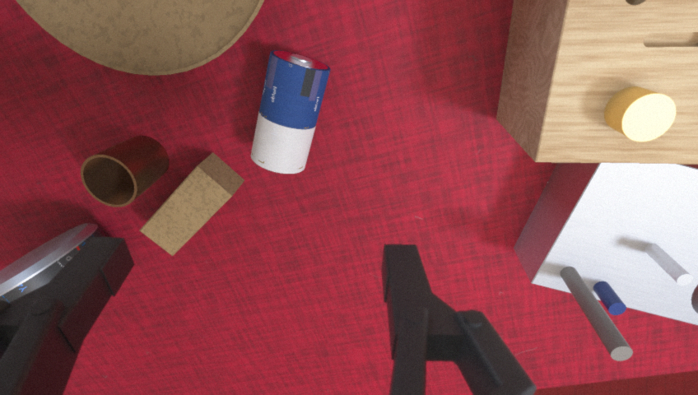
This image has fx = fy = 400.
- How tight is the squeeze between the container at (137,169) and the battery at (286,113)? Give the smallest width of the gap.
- 6.3 cm
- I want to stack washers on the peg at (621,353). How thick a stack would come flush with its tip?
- 5.9 cm
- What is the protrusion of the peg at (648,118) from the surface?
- 1.4 cm
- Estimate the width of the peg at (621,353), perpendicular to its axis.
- 0.9 cm
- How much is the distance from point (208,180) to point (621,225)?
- 23.5 cm
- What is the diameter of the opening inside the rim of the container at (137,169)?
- 3.0 cm
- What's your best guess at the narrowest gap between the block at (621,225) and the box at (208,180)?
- 18.8 cm
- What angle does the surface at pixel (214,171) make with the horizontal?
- 90 degrees
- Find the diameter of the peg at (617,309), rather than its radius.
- 0.9 cm
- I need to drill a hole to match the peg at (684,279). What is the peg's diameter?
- 0.7 cm
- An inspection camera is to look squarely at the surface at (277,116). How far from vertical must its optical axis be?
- 10 degrees
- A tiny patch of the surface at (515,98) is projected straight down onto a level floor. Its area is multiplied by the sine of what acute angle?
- 0 degrees
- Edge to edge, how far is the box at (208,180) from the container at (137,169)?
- 1.3 cm
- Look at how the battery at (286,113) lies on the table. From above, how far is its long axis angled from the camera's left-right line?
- 74 degrees
